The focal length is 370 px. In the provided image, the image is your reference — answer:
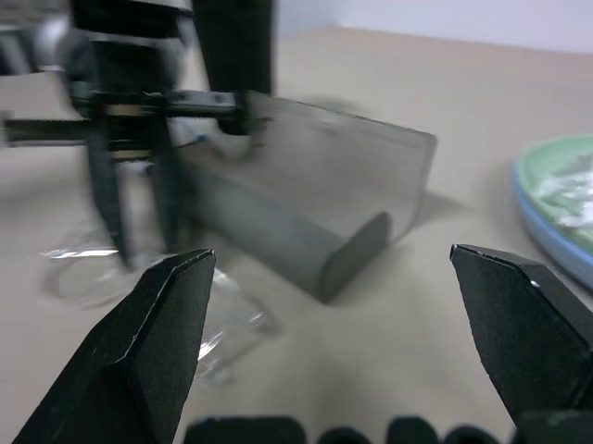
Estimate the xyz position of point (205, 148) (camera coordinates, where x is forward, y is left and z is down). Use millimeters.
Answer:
(242, 58, -49)

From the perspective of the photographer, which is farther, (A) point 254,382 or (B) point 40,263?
(B) point 40,263

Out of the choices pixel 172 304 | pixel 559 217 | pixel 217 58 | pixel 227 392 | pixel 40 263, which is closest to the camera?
pixel 172 304

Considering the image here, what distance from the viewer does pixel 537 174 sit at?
8.09 inches

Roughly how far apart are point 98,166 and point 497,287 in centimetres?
16.0

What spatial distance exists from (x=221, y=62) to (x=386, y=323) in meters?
0.22

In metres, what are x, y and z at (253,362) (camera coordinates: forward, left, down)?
(0.134, 0.014, 0.052)

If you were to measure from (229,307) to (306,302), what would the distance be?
33mm

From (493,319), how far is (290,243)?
90 mm

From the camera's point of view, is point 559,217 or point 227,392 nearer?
point 227,392

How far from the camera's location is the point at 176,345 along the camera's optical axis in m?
0.07

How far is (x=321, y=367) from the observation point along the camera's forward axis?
0.13 meters

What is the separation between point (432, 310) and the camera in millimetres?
151

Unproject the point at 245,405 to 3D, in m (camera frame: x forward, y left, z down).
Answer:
(0.120, 0.016, 0.061)

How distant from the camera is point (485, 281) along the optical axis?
8.5 cm

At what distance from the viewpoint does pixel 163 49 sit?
19.0 centimetres

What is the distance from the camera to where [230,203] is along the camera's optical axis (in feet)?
0.59

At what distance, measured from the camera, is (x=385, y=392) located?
12.2 cm

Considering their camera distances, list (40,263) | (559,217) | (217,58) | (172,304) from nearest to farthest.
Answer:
(172,304)
(559,217)
(40,263)
(217,58)

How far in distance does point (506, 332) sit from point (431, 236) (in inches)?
4.66

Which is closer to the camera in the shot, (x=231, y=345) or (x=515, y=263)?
(x=515, y=263)

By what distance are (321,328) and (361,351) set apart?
0.02 metres

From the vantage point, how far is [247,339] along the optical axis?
0.14 metres
